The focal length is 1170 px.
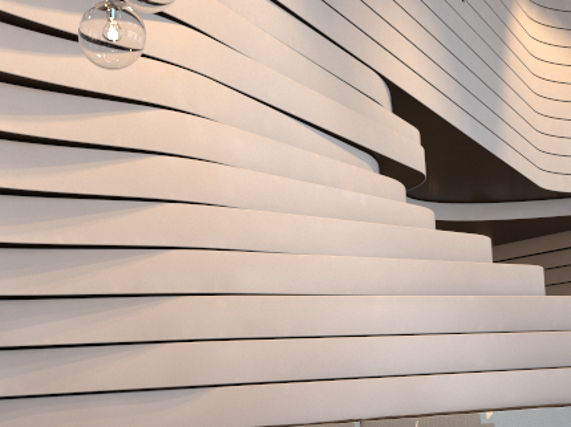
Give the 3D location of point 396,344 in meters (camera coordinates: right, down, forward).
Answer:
(0.48, 0.56, 5.04)

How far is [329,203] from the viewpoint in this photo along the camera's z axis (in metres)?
5.43

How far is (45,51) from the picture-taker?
4.18 metres

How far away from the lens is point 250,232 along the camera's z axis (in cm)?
481

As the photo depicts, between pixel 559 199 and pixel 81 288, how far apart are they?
8356mm

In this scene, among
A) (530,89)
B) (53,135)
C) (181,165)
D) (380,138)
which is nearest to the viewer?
(53,135)

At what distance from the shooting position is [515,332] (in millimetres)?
5687

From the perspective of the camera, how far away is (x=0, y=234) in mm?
4129

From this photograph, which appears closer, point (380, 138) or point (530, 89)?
point (380, 138)

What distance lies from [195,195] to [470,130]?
4.62 metres

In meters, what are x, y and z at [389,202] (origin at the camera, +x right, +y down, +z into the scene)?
(0.52, -0.05, 5.89)

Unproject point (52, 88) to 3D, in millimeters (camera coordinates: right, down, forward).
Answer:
(-832, -442, 4252)

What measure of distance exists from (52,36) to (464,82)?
16.8 feet

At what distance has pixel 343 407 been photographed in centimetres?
474

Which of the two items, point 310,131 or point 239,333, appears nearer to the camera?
point 239,333

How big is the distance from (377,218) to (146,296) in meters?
1.58

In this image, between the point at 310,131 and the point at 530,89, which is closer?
the point at 310,131

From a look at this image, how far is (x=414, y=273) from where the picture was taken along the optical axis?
5.38 m

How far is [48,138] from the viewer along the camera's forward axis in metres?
4.22

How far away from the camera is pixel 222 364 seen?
455 cm

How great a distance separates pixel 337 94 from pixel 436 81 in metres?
1.99

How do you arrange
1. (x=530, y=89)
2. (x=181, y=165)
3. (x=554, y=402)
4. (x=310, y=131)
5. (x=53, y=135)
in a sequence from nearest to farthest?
(x=53, y=135) < (x=181, y=165) < (x=554, y=402) < (x=310, y=131) < (x=530, y=89)

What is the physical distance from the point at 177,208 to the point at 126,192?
23 centimetres
